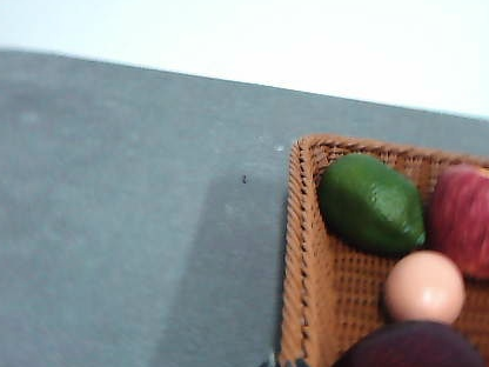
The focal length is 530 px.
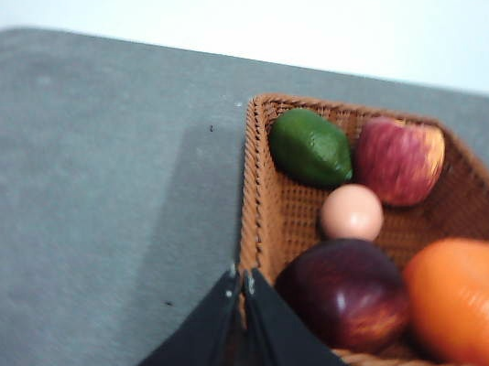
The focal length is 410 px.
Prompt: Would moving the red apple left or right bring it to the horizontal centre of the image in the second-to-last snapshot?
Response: left

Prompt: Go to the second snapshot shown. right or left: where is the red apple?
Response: right

